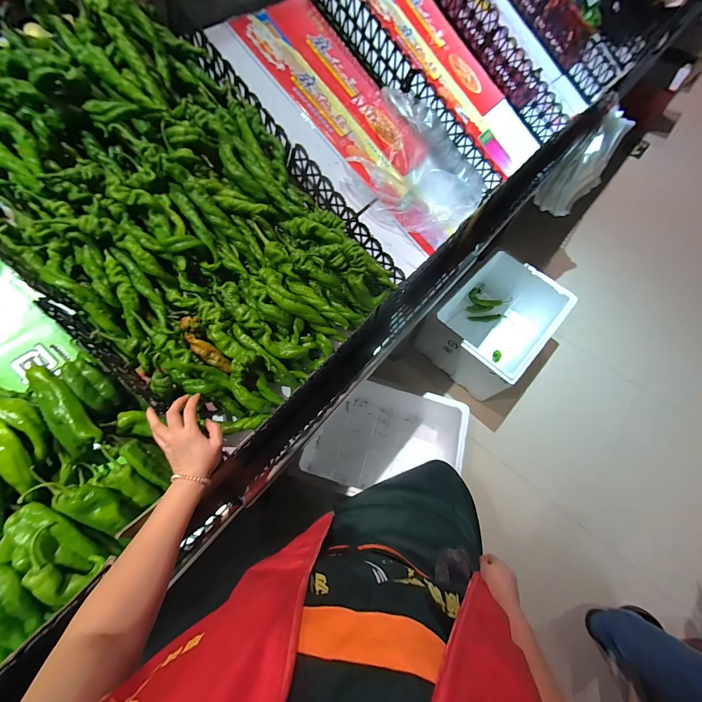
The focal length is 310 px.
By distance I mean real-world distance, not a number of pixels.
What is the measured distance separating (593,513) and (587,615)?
0.397 metres

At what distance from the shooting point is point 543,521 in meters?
1.261

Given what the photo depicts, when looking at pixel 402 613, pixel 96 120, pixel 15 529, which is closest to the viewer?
pixel 402 613

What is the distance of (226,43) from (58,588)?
111.3 centimetres

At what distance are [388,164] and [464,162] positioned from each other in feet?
0.733

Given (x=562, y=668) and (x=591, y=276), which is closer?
(x=562, y=668)

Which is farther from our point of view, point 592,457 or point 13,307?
point 592,457

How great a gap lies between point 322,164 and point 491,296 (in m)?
1.209

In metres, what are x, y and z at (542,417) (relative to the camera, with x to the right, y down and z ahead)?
(0.926, 0.324, 1.483)

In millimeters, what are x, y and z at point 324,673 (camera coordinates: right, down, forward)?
(-18, 215, 204)

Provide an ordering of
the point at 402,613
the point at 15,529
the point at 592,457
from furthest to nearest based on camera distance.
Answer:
the point at 592,457 > the point at 15,529 > the point at 402,613

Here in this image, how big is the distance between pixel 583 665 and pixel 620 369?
1.233 metres

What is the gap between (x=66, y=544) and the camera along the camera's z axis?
18.24 inches

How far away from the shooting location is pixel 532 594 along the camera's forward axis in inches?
46.25

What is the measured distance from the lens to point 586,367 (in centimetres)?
157.1

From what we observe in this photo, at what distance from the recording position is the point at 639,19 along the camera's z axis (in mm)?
1303

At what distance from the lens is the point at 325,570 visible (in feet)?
1.189

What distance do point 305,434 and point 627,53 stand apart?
1.996 metres

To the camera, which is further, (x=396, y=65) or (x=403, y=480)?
(x=396, y=65)

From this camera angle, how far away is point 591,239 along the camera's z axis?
1.878 meters

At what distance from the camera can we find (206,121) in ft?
1.868

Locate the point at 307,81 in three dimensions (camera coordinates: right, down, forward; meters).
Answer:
(-0.112, -0.697, 0.792)

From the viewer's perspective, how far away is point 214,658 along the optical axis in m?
0.203
